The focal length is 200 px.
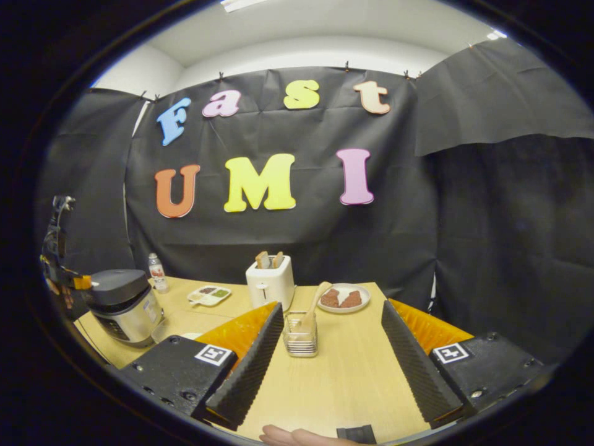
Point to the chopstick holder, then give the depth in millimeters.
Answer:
[299,334], 371 millimeters

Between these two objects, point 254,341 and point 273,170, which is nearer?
point 254,341

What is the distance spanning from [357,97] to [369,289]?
1123 millimetres

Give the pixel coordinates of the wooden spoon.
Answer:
(315, 301)

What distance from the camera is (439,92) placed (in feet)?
1.96

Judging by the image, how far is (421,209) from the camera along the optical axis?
859 millimetres

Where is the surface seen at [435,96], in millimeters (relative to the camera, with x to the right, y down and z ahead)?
(674, -764, 634)

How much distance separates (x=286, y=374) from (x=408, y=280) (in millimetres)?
885

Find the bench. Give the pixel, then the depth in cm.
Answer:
(341,377), 28.1 cm

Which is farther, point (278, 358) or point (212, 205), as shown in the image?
point (212, 205)

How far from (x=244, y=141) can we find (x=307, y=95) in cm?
46.0

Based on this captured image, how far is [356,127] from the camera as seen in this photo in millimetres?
895

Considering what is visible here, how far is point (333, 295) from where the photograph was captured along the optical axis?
670 mm

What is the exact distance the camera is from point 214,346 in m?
0.07

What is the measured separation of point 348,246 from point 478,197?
0.67 metres

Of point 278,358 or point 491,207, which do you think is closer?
point 278,358

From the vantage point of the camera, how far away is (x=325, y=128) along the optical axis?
3.003 ft

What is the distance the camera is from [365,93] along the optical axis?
2.831 feet

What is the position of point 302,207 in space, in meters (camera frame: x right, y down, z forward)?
(0.024, -0.085, 0.945)

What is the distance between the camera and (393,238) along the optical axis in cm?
91.2
